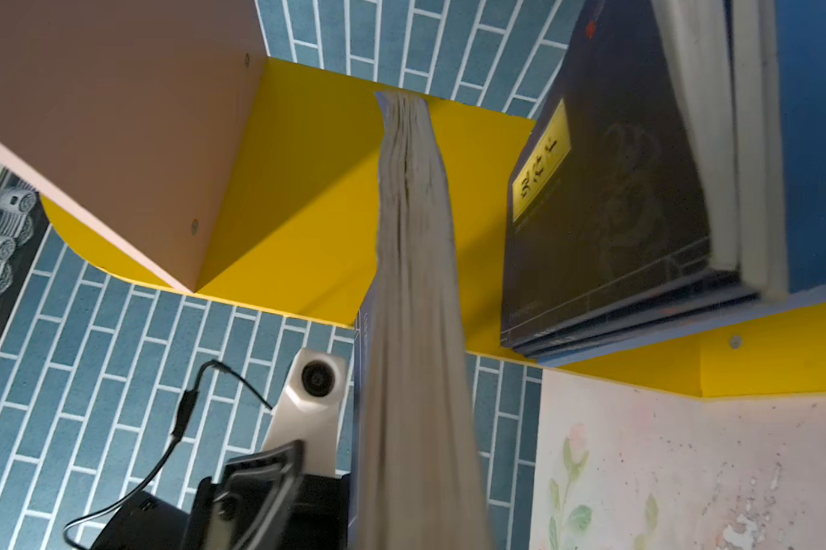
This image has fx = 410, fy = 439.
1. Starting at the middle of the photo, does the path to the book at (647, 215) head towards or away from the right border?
towards
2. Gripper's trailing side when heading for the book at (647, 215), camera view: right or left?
left
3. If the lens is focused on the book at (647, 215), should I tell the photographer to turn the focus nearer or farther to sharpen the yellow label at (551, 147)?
farther
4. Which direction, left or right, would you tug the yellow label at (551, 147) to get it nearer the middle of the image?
left
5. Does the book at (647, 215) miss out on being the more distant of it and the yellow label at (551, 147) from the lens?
yes
